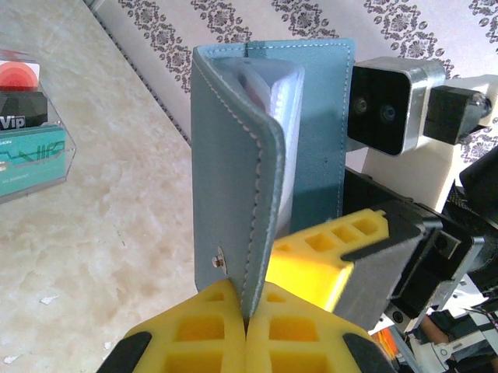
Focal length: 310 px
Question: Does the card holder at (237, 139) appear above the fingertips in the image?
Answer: Yes.

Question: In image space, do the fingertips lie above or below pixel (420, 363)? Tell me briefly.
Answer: The fingertips appear above pixel (420, 363) in the photo.

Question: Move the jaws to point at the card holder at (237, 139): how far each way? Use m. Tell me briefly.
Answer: That's 0.002 m to the left and 0.052 m up.

